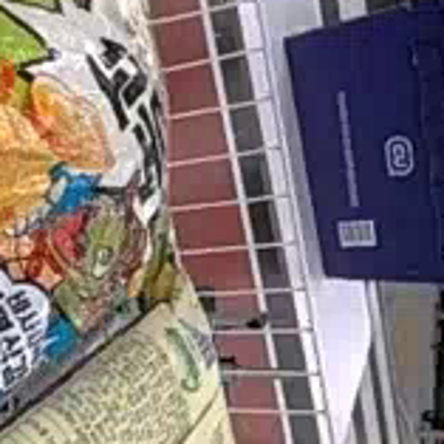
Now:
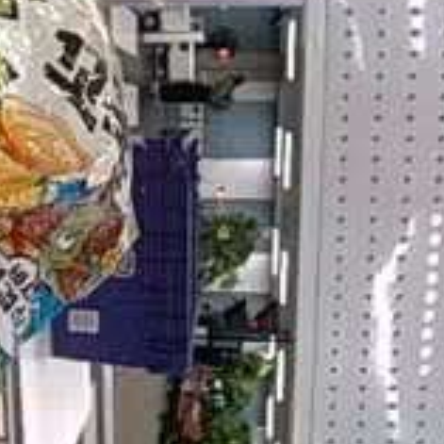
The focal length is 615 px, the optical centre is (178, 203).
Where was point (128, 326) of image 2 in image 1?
[415, 234]
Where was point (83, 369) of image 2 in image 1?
[361, 290]
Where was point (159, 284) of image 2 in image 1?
out of view
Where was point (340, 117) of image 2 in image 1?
out of view
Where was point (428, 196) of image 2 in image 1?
out of view
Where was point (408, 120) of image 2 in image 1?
out of view
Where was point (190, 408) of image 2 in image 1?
out of view
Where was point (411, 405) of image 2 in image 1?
out of view
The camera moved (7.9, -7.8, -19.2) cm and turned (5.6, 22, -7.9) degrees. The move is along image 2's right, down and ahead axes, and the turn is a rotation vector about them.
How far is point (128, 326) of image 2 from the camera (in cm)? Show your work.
In image 1: (415, 234)
Lens distortion: small
Corrected for the turn = (415, 234) rotated by (-5.6, -22, 7.9) degrees = (160, 306)
Shift in x = 160 - 128 = 32 px
Pixels from centre = 160 - 178 = -18 px
Depth = (focal length · move right - pixels from centre · move ahead) / shift = (615 · 7.9 - (-18) · (-19.2)) / 32 = (4858.5 - 345.6) / 32 = 4512.9 / 32 = 141.0 cm
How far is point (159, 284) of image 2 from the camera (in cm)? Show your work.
In image 1: out of view, so can't triangulate
Estimated depth ≈ 137.9 cm
